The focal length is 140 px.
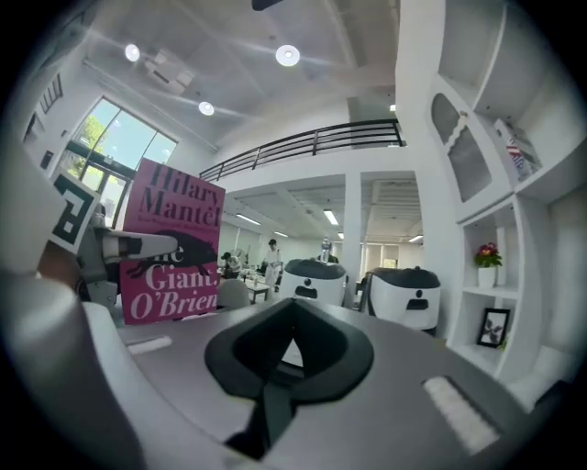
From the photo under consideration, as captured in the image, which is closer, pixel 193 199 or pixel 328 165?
pixel 193 199

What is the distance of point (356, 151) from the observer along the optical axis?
1.866 m

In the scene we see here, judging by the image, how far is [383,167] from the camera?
5.394 ft

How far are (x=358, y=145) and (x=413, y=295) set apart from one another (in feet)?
8.165

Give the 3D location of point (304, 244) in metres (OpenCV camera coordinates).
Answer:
(0.407, 0.570, 6.147)

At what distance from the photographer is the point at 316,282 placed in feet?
3.110

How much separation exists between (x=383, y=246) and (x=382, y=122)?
16.242 feet

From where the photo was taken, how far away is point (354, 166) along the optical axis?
1852 mm

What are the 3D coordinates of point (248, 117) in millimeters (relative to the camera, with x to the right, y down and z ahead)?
(-1603, -3823, 3699)

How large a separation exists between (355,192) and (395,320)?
159.0 cm

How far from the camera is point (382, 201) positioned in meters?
2.796

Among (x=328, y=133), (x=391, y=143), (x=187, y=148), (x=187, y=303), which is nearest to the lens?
(x=187, y=303)

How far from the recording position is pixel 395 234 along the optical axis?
5.001 meters

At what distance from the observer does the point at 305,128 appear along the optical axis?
2833 mm

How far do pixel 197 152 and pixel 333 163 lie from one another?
5.305 metres

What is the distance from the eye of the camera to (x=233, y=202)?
4135mm

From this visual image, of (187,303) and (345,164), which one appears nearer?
(187,303)

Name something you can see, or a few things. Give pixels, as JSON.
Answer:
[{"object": "shelf", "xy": [495, 276]}]
